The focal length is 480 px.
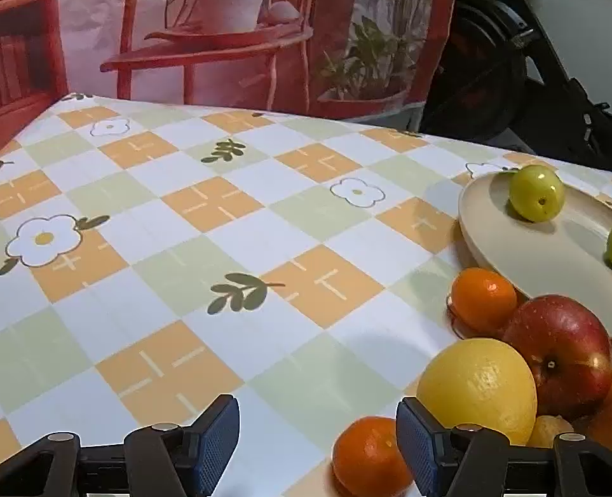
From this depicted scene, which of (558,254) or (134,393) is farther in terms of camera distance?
(558,254)

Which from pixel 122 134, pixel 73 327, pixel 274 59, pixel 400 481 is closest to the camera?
pixel 400 481

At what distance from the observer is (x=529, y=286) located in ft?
1.002

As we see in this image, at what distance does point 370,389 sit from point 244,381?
64 mm

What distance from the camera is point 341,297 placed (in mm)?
283

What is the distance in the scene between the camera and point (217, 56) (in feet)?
2.702

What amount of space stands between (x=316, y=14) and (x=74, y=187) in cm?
75.9

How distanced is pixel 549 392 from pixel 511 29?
126.0 centimetres

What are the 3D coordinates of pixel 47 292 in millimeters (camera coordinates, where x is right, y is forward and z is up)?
(-157, 257, -23)

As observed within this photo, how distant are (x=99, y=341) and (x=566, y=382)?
24.2 centimetres

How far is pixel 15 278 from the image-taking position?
0.859 ft

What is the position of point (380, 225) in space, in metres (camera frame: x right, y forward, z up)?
(0.054, 0.346, 0.017)

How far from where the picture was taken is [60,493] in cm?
6.5

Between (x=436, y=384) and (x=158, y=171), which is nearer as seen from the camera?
(x=436, y=384)

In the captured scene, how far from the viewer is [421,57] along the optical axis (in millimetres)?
1230

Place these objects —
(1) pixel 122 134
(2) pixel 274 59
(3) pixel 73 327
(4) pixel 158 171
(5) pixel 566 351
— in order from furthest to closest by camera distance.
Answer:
(2) pixel 274 59
(1) pixel 122 134
(4) pixel 158 171
(3) pixel 73 327
(5) pixel 566 351

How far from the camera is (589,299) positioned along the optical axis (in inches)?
12.01

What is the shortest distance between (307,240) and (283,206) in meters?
0.042

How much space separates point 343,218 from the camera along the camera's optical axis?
34.6cm

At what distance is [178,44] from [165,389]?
70.4cm

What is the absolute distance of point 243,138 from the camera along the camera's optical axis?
1.414ft

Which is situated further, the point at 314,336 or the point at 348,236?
the point at 348,236

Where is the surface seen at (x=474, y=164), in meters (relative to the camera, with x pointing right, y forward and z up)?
(0.168, 0.453, 0.087)
